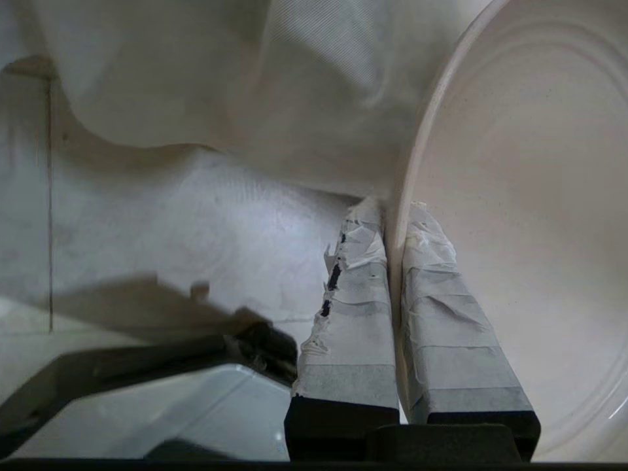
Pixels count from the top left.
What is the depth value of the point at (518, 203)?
0.172 m.
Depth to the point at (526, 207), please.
0.173 m.
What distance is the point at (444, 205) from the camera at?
0.159 m.
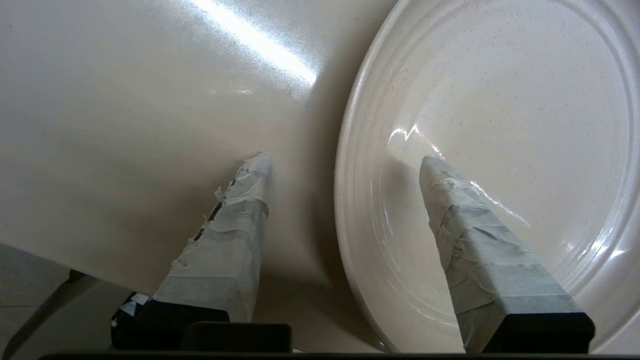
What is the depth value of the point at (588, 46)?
0.130 m.
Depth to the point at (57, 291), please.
0.727 m.
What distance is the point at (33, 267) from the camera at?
0.890 m.
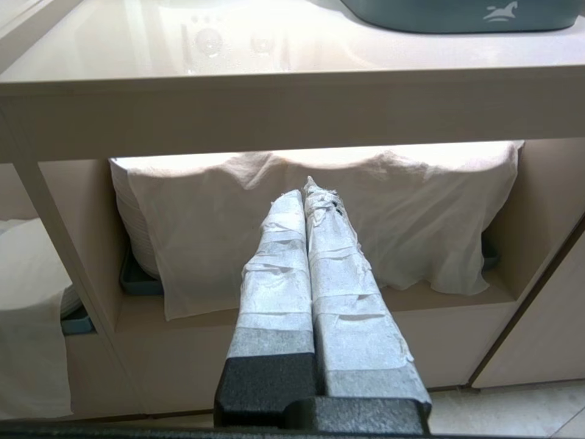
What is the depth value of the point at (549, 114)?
0.525 m.
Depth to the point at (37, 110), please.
0.423 m.
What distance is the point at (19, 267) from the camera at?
0.738 m.
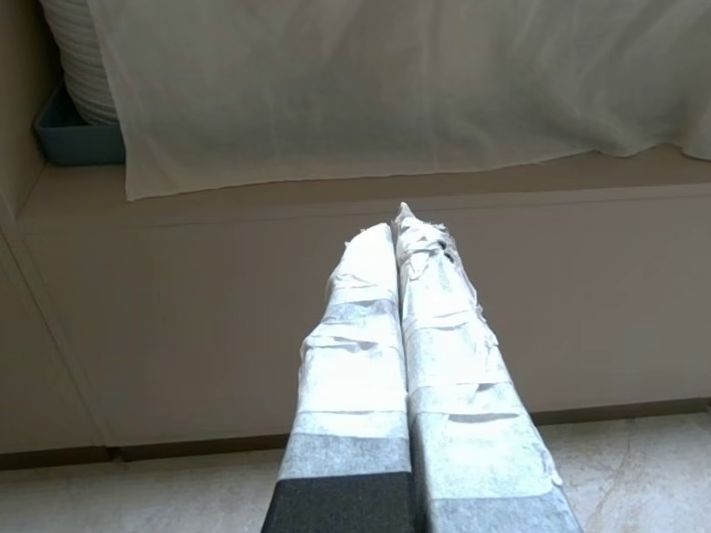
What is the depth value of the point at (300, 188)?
0.566 m.
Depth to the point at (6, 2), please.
0.526 m.
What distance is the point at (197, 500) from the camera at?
0.759 m.
